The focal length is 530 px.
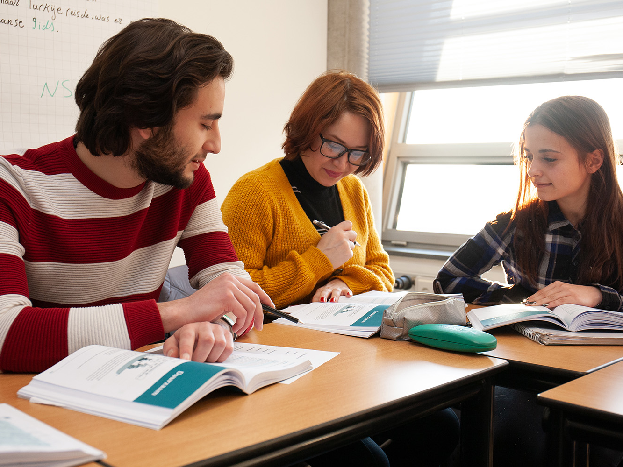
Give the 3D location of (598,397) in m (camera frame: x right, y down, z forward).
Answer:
(0.44, 0.25, 0.82)

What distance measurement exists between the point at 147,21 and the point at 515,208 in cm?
126

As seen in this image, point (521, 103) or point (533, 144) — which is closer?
point (533, 144)

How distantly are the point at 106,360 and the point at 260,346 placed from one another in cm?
33

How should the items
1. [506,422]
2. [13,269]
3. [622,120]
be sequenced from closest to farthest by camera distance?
[13,269]
[506,422]
[622,120]

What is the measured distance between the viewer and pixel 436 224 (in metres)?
3.13

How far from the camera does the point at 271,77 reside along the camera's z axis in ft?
9.10

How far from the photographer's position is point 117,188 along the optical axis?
47.8 inches

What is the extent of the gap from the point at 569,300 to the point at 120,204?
114 cm

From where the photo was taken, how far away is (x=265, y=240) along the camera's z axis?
1702 millimetres

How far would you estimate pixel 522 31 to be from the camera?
253 cm

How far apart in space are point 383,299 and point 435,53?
5.74 ft

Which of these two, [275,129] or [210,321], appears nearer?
[210,321]

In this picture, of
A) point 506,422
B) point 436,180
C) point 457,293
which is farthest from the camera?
point 436,180

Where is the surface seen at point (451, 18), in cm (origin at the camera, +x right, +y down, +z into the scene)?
(72, -110, 271)

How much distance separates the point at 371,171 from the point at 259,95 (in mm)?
1085

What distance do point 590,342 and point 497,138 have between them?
200 cm

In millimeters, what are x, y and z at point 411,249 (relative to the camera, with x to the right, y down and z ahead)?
(573, 93, 3054)

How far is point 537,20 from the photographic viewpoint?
8.17ft

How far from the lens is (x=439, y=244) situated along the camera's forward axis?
3.02 metres

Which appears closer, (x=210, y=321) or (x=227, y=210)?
(x=210, y=321)

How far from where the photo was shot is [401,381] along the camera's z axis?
0.88 metres

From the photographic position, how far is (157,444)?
621 millimetres
